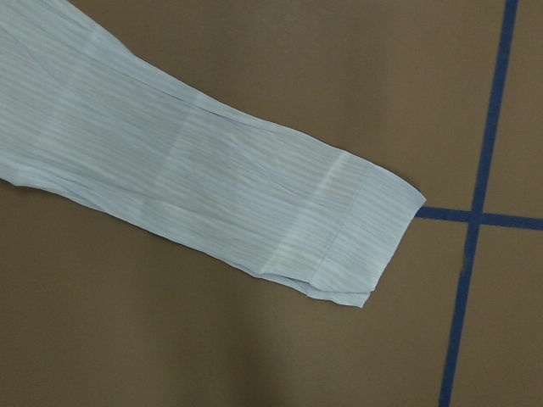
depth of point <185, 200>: 319 mm
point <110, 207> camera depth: 319 mm
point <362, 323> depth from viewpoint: 331 mm
